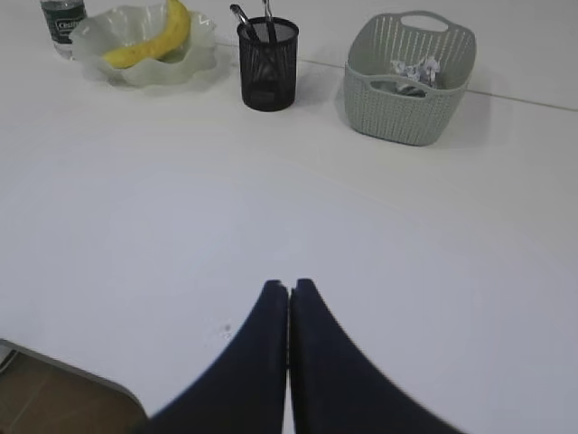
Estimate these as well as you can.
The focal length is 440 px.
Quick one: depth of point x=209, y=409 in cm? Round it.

Roughly 6 cm

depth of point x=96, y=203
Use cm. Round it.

Roughly 49 cm

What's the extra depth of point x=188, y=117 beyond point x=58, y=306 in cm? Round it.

Roughly 22 cm

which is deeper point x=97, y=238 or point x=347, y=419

Point x=97, y=238

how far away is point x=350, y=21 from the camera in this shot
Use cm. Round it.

Roughly 87 cm

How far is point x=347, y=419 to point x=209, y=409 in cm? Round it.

Roughly 2 cm

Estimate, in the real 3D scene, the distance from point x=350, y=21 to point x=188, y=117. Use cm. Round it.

Roughly 43 cm

